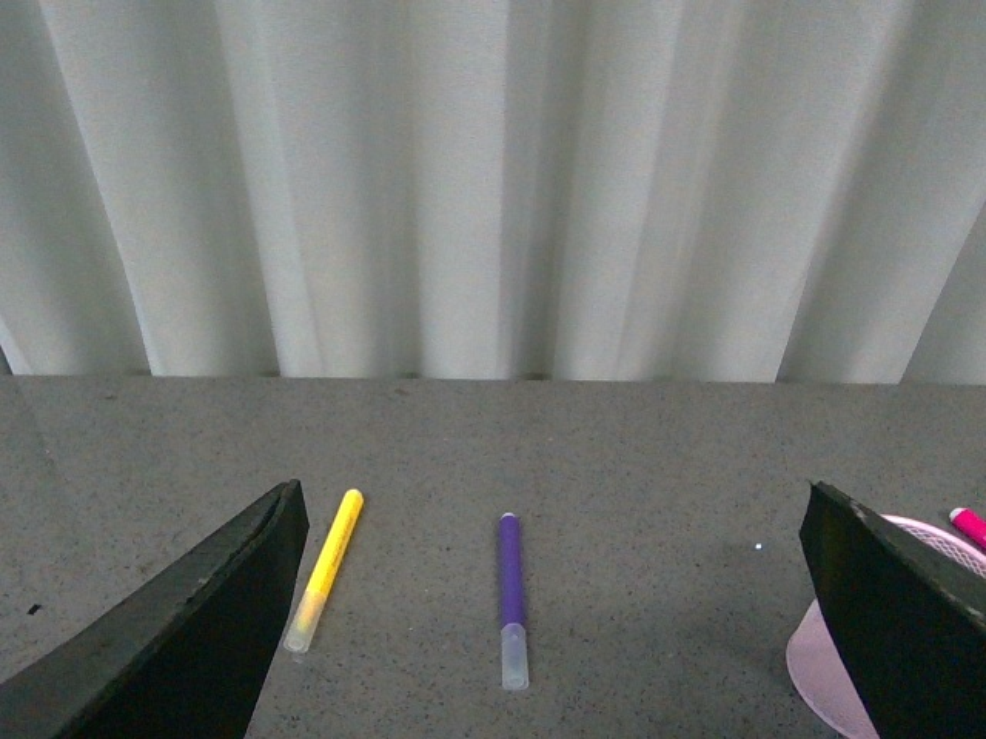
Prompt: From the camera's view, is the gripper positioned to the right of the yellow pen near (x=324, y=576)?
Response: Yes

Prompt: Looking at this image, is the purple pen near (x=512, y=581) placed to the right or the left of the yellow pen near (x=324, y=576)?
Response: Right

